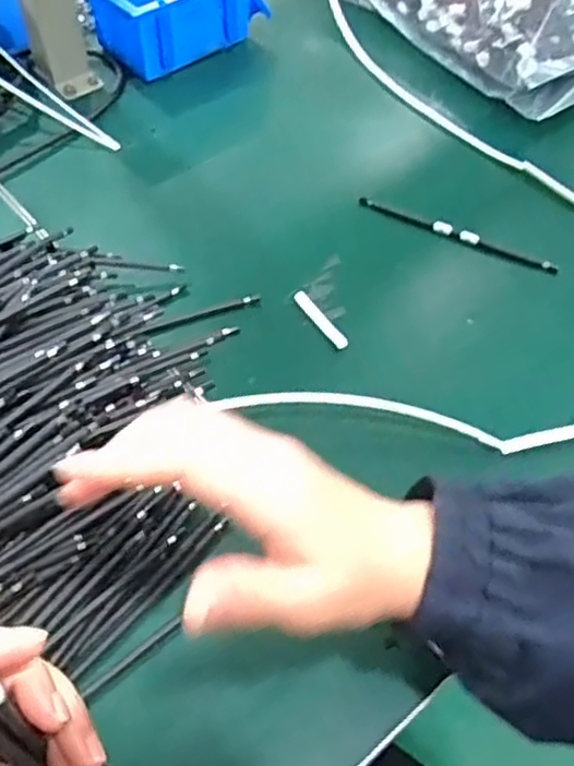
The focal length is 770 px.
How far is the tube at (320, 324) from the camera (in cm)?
54.1
